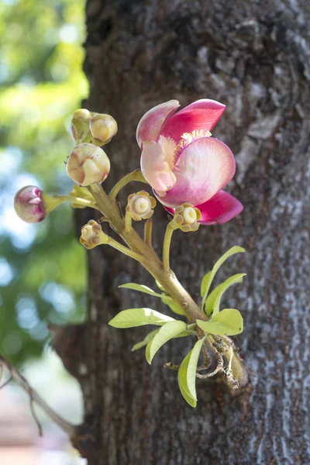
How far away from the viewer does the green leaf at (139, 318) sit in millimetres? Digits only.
453
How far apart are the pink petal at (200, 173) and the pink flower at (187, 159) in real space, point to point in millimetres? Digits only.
10
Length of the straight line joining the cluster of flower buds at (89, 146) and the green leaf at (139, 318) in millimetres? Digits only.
105
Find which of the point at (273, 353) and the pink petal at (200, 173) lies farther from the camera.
point at (273, 353)
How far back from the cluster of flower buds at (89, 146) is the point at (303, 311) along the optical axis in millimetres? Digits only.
192
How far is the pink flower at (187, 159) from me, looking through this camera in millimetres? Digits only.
425
